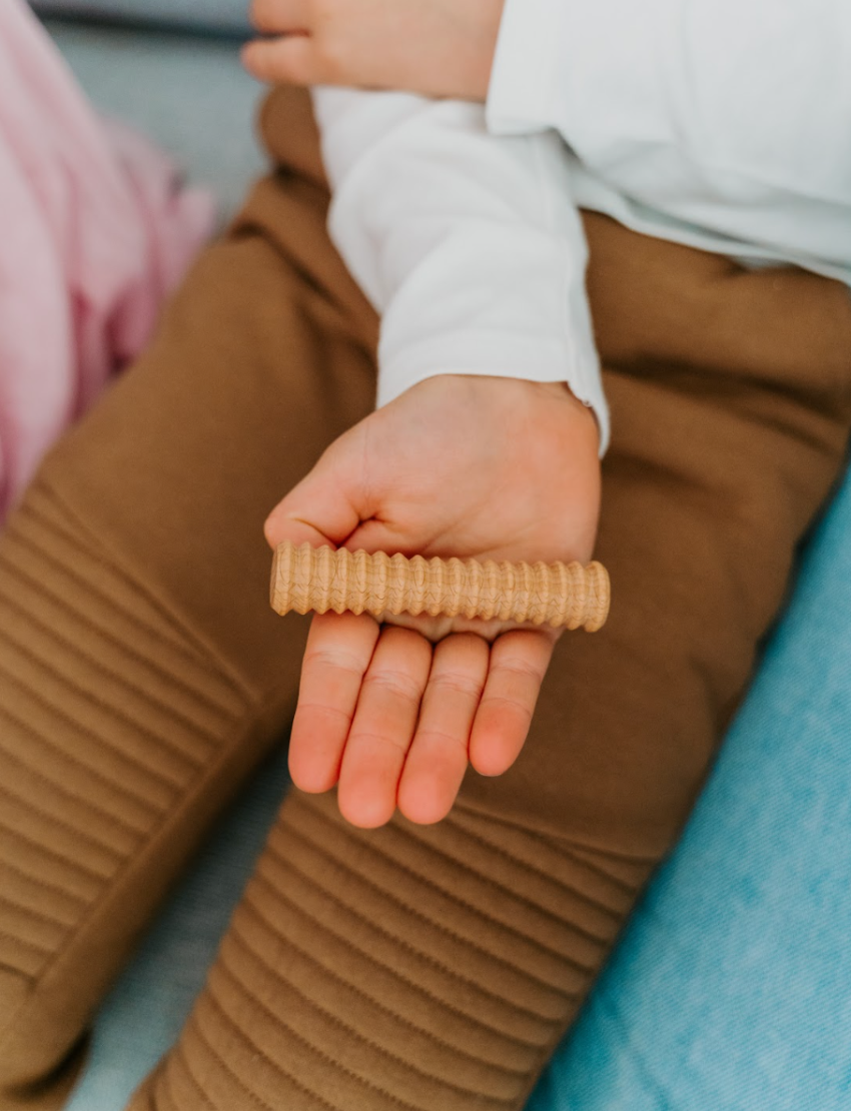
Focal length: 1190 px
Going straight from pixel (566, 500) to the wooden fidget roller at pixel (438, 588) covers 6 cm.
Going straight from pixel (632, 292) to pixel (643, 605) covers 11 cm.
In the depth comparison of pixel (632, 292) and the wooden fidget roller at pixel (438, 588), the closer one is the wooden fidget roller at pixel (438, 588).
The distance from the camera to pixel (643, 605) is 38 cm.
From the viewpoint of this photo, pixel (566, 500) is 36 cm away.
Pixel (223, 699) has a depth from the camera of 38 cm.
